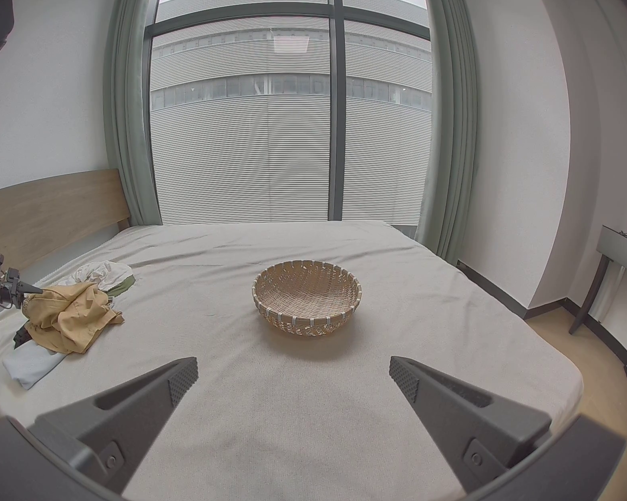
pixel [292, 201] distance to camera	154.7 cm
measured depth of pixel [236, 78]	116.2 cm
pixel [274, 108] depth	129.2 cm
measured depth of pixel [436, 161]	133.6 cm
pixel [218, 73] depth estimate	112.1 cm
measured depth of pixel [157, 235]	107.4 cm
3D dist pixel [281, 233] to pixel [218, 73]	127.1 cm
